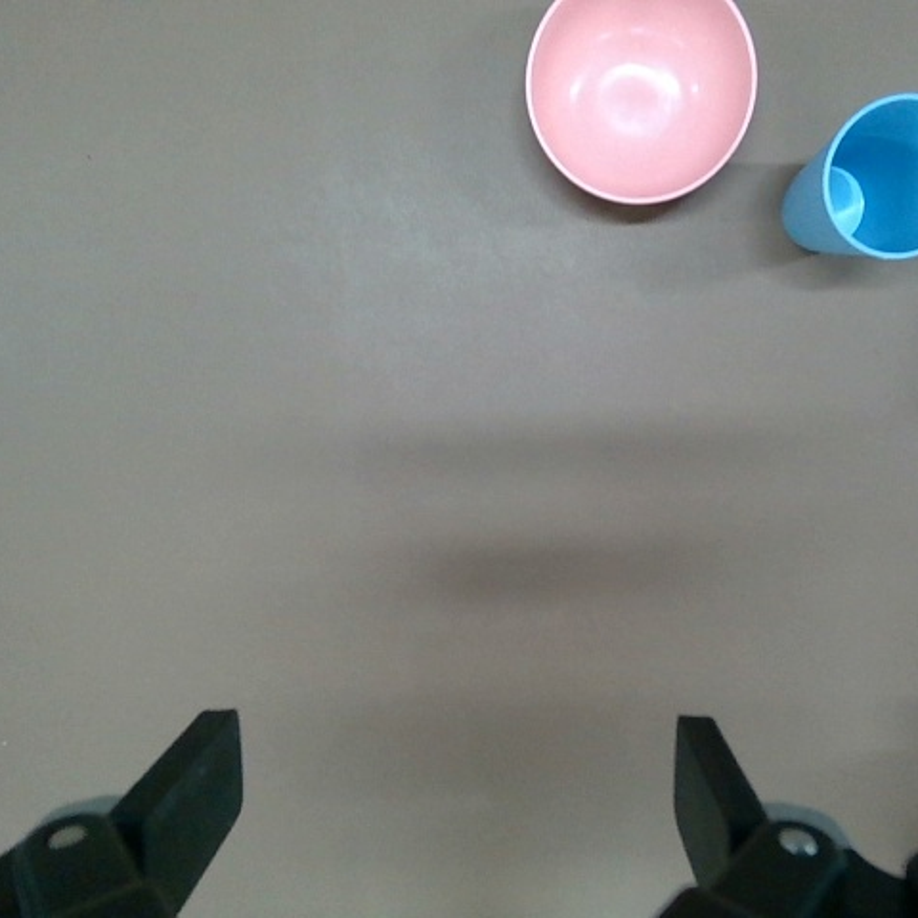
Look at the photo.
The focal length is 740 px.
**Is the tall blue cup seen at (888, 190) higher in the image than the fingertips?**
yes

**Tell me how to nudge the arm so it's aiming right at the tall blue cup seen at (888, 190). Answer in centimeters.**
right: 24.8 cm, up: 19.4 cm

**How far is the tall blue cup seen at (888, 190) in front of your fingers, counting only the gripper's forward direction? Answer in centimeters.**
31.7 cm

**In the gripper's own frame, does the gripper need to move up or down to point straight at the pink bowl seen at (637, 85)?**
up

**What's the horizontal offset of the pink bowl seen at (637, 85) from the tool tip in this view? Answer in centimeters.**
right: 9.2 cm

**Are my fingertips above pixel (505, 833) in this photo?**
yes

